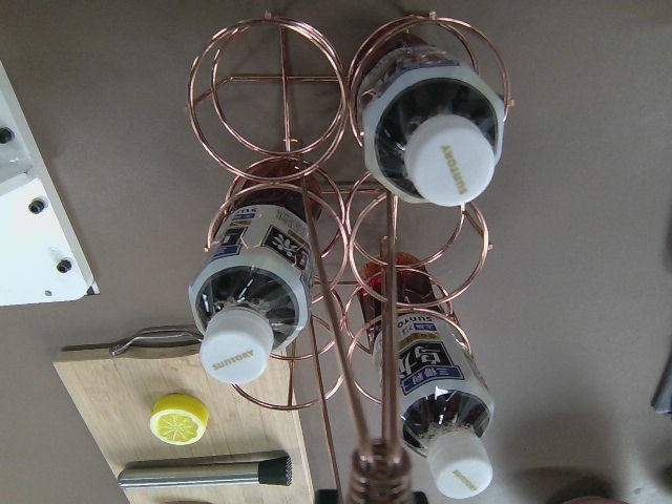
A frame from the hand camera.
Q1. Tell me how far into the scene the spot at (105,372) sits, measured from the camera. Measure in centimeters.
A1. About 49.2 centimeters

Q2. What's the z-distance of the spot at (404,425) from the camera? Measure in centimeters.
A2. About 27.9 centimeters

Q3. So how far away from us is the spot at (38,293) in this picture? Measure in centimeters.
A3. About 43.8 centimeters

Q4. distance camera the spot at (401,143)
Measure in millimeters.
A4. About 222 millimeters

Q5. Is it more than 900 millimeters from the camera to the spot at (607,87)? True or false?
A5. False

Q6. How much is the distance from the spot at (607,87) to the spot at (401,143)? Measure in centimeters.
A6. About 23.6 centimeters

